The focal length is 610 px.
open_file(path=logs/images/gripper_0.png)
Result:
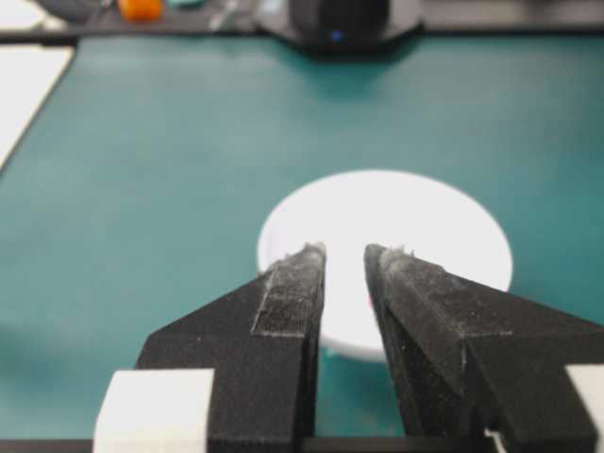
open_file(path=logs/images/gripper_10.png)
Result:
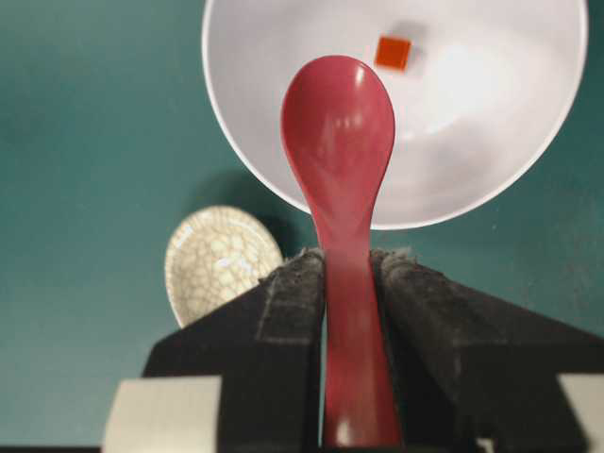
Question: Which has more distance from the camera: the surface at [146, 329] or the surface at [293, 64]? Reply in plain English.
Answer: The surface at [146, 329] is further away.

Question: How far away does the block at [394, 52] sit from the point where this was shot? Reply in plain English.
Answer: It's roughly 11.5 in from the lens.

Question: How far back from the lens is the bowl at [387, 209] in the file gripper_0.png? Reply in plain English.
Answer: Its depth is about 17.6 in.

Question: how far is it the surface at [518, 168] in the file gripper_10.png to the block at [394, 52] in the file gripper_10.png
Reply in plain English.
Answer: That's roughly 3.4 in.

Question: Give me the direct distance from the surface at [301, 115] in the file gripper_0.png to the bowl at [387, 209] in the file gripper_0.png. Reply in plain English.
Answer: I'd say 7.6 in.

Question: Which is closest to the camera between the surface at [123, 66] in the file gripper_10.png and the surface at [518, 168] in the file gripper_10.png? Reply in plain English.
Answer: Closer: the surface at [518, 168] in the file gripper_10.png

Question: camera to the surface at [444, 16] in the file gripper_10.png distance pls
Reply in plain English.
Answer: Looks like 11.7 in.

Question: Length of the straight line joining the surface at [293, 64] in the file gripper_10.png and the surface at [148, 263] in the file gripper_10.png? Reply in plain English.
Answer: Close to 5.4 in.

